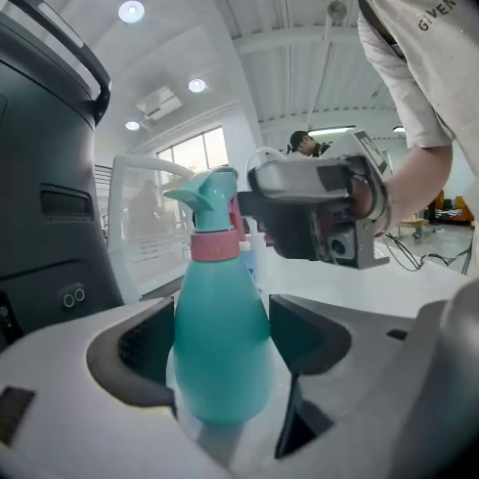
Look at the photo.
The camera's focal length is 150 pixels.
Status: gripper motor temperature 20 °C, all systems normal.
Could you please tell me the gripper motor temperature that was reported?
20 °C
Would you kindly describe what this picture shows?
A teal spray bottle with a pink collar stands upright between dark gripper jaws on a white surface, with a person's arm by a grey device and a bright room behind.
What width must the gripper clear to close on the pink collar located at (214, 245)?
Best guess: 0.6in.
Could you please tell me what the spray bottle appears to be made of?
Plastic, it appears.
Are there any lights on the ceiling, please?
Yes, there are several lights on the ceiling.
